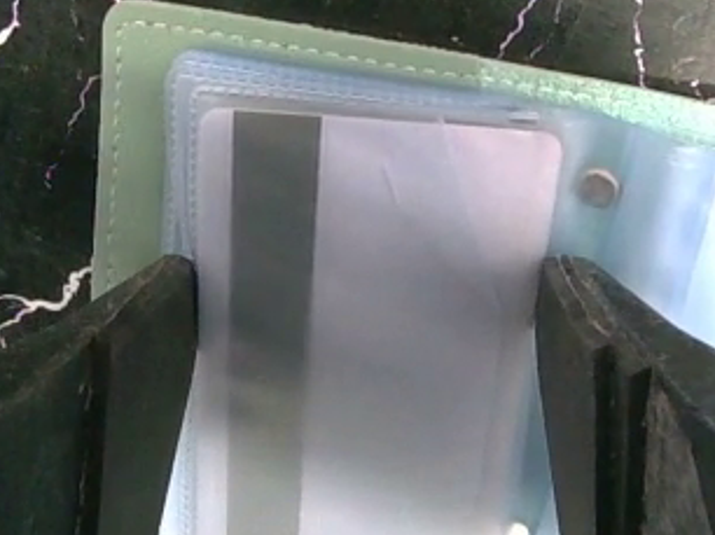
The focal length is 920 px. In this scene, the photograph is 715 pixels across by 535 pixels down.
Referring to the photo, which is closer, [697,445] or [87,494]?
[697,445]

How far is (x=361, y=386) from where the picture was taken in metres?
0.16

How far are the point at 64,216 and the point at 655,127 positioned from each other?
0.10 meters

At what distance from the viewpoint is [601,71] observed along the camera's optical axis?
13.6 centimetres

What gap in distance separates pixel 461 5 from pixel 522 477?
3.30 inches

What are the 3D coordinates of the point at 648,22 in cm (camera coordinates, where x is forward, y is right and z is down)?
(13.1, 4.3, -3.6)

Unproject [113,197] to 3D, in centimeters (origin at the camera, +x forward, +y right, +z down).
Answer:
(15.9, -4.1, -1.2)

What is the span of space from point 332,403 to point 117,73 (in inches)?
2.58

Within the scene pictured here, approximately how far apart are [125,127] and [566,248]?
0.245 ft

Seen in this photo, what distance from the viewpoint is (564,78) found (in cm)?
13.7

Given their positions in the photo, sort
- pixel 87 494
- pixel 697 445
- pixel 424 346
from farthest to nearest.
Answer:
pixel 424 346, pixel 87 494, pixel 697 445

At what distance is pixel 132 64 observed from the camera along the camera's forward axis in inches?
5.76

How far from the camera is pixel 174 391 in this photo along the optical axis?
0.13 meters

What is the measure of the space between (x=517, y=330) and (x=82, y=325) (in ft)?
0.23

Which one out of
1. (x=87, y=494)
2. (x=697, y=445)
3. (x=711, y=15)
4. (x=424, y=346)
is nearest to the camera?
(x=697, y=445)

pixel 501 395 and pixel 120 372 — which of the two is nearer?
pixel 120 372

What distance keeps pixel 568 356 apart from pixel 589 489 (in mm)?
17

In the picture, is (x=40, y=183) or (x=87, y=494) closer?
(x=87, y=494)

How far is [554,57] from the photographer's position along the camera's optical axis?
5.35 inches

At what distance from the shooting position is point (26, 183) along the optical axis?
0.526ft

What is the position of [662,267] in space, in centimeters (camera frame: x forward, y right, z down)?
(14.4, 4.9, 0.0)

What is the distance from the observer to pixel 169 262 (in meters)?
0.14

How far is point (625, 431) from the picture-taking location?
3.47 inches
